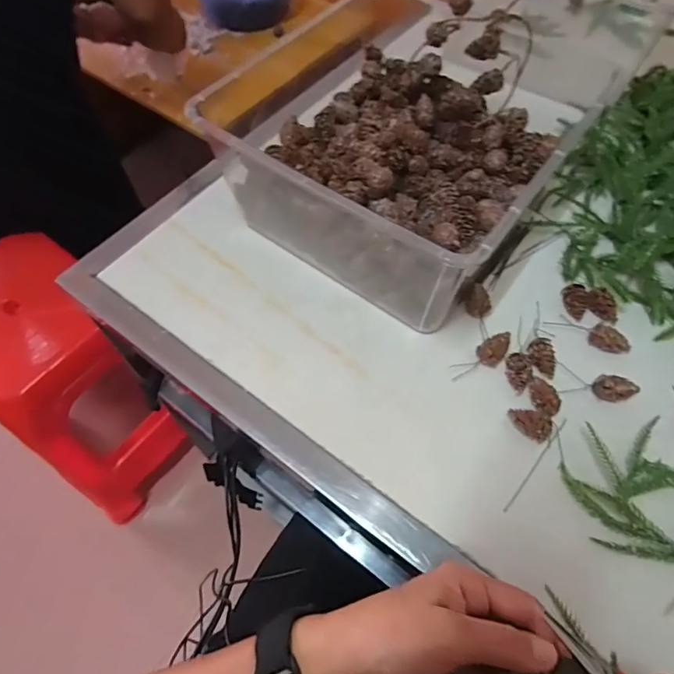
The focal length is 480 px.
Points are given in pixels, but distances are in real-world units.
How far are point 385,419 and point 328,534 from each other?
23.1 centimetres

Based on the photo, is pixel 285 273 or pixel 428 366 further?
pixel 285 273

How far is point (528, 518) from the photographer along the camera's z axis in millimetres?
380

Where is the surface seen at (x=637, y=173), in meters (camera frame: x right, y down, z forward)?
(0.333, -0.183, 0.532)

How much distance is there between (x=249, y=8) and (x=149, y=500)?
1.207m

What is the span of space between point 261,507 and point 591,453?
61.4 cm

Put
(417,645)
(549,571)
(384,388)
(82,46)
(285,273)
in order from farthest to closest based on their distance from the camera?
1. (82,46)
2. (285,273)
3. (384,388)
4. (549,571)
5. (417,645)

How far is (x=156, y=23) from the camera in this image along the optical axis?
2.675ft

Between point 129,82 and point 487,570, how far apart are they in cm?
120.8

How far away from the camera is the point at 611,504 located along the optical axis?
14.67 inches

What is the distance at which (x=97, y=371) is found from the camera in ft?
2.689

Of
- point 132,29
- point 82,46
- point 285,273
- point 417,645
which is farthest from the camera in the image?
point 82,46

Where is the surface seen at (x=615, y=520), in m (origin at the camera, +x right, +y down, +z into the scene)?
(0.211, 0.139, 0.370)

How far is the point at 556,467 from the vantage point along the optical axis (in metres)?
0.399

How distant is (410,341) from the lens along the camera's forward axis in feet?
1.523

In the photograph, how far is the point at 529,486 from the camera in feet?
1.293

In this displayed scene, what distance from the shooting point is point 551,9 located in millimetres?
745

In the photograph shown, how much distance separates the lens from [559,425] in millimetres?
416

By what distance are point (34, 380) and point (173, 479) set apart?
504 mm

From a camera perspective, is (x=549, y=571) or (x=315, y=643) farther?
(x=549, y=571)

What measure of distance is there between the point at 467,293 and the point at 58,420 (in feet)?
2.315

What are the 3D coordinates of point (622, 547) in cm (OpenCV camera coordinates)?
(21.2, 15.6, 36.3)

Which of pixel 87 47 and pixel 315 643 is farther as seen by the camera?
pixel 87 47
